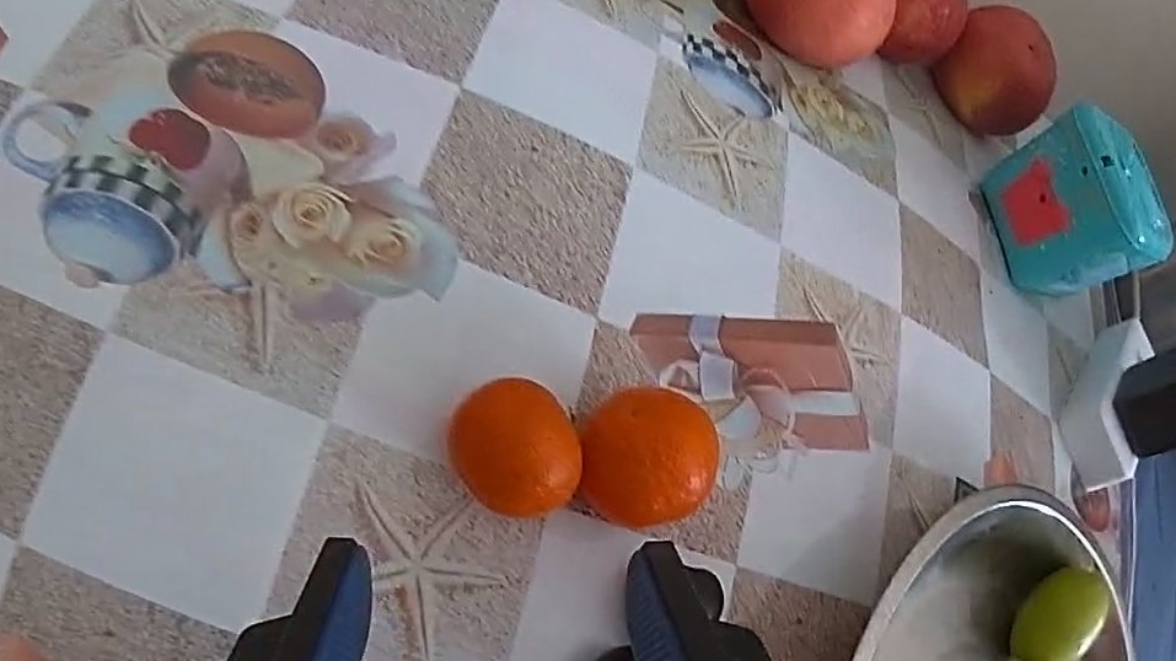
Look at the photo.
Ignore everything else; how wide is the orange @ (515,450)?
I'd estimate 0.030 meters.
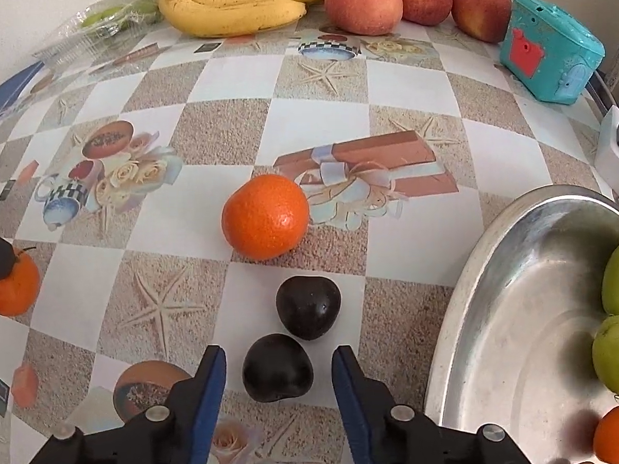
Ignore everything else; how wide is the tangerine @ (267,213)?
I'd estimate 0.038 meters.
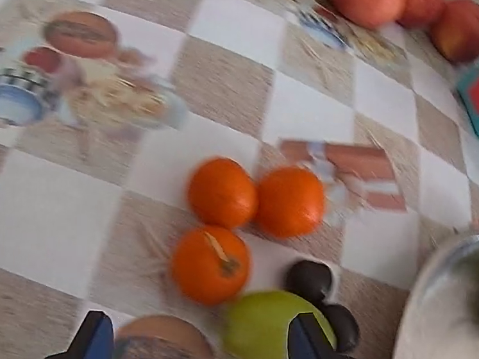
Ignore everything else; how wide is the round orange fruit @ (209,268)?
I'd estimate 0.035 meters.
